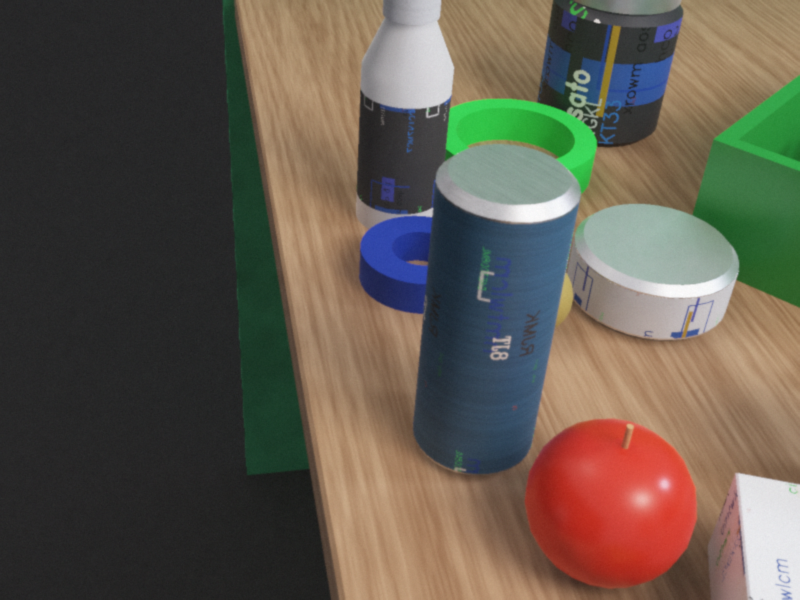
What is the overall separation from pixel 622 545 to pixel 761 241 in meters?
0.250

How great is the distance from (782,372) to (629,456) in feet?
0.571

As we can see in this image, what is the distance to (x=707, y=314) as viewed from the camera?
48.9cm

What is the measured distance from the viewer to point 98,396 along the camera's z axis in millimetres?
1347

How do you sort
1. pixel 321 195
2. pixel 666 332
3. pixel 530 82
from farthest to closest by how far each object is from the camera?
pixel 530 82
pixel 321 195
pixel 666 332

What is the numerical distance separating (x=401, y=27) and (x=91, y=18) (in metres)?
2.158

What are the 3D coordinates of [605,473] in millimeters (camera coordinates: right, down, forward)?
(72, 61, 343)

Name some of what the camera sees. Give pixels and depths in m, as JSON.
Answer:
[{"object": "bottle", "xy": [403, 113], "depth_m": 0.515}]

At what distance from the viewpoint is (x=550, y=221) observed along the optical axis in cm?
33.8

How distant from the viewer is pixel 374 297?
510 millimetres

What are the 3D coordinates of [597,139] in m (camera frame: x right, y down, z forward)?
(0.133, -0.108, 0.656)

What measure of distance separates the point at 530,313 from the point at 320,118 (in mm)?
356

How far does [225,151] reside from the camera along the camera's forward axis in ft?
6.320

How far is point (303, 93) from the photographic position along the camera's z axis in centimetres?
70.6

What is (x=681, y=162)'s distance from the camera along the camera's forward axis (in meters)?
0.655

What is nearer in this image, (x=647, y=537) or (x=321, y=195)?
(x=647, y=537)

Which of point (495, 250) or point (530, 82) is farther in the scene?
point (530, 82)

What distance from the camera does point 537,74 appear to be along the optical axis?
758 mm
